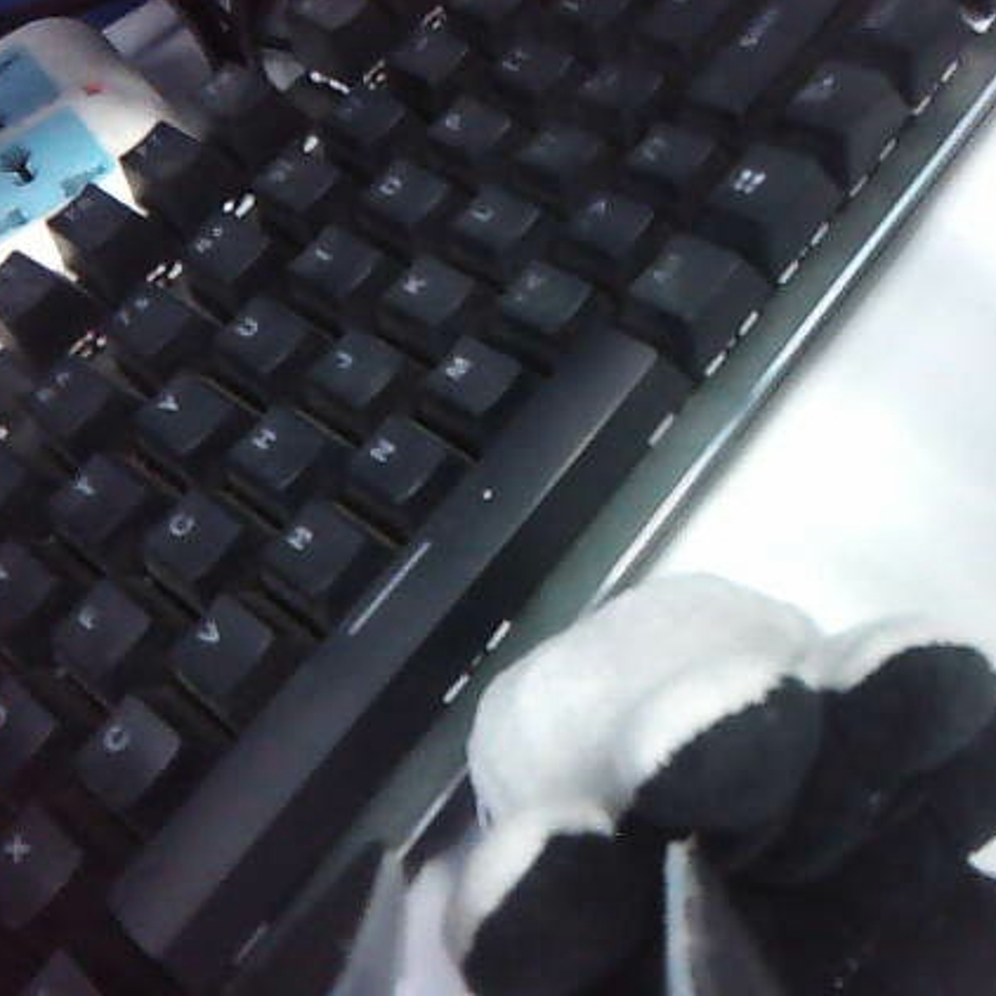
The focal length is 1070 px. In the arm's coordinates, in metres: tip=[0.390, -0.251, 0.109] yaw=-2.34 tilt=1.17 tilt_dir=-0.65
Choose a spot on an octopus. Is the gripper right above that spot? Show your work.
Octopus: at (758, 810)
Where the gripper would land: (583, 908)
Offset right in the image ≈ 0.018 m
Offset up in the image ≈ 0.010 m
Image right, in the arm's axes = (cos(yaw), sin(yaw)) = (cos(-2.34), sin(-2.34)) = (-0.696, -0.718)
Image up, in the arm's axes = (-sin(yaw), cos(yaw)) = (0.718, -0.696)
Move = offset right × image right + offset up × image up = 0.018 × (-0.696, -0.718) + 0.010 × (0.718, -0.696) = (-0.005, -0.020) m
Goal = tip + move = (0.390, -0.251) + (-0.005, -0.020) = (0.385, -0.271) m
Length of the move = √((-0.005)² + (-0.020)²) = 0.021 m
Lined up (within 0.02 m)? 0.021 ≥ 0.02, so no
